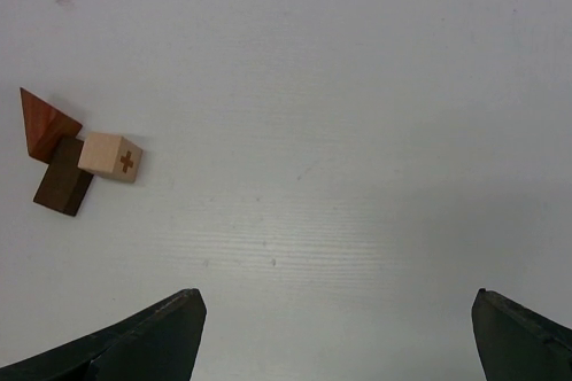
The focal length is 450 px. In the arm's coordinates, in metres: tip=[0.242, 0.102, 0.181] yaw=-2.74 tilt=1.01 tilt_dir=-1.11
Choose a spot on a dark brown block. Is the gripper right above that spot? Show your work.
Dark brown block: at (64, 184)
Going straight down, the gripper lands at: (360, 305)
Gap right in the picture ≈ -0.229 m
Gap up in the picture ≈ 0.093 m
Picture right, in the arm's axes = (cos(yaw), sin(yaw)) = (cos(-2.74), sin(-2.74)) = (-0.920, -0.391)
Picture up, in the arm's axes = (-sin(yaw), cos(yaw)) = (0.391, -0.920)
Move = gap right × picture right + gap up × picture up = -0.229 × (-0.920, -0.391) + 0.093 × (0.391, -0.920) = (0.247, 0.004) m
New position = tip + move = (0.242, 0.102) + (0.247, 0.004) = (0.489, 0.106) m
Length of the move = √(0.247² + 0.004²) = 0.247 m
Lined up (within 0.02 m)? 0.247 ≥ 0.02, so no
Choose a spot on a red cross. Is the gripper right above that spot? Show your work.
Red cross: at (125, 161)
Going straight down, the gripper lands at: (360, 305)
Gap right in the picture ≈ -0.177 m
Gap up in the picture ≈ 0.109 m
Picture right, in the arm's axes = (cos(yaw), sin(yaw)) = (cos(-2.74), sin(-2.74)) = (-0.920, -0.391)
Picture up, in the arm's axes = (-sin(yaw), cos(yaw)) = (0.391, -0.920)
Move = gap right × picture right + gap up × picture up = -0.177 × (-0.920, -0.391) + 0.109 × (0.391, -0.920) = (0.205, -0.031) m
New position = tip + move = (0.242, 0.102) + (0.205, -0.031) = (0.447, 0.071) m
Length of the move = √(0.205² + (-0.031)²) = 0.207 m
Lined up (within 0.02 m)? 0.207 ≥ 0.02, so no
